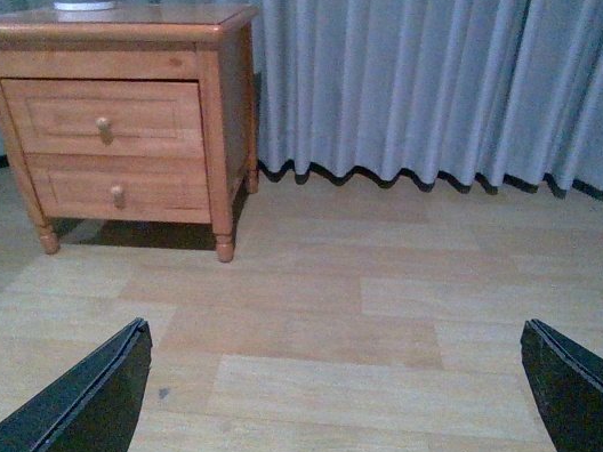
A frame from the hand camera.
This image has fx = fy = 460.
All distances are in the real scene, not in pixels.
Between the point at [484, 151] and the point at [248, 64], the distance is 611 millimeters.
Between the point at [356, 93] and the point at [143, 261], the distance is 625 millimeters.
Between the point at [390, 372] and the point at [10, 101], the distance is 839 millimeters.
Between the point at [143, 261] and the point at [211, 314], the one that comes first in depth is the point at [211, 314].
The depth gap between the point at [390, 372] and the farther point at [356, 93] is 275 millimeters.
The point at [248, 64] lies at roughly 1028 millimeters from the camera.
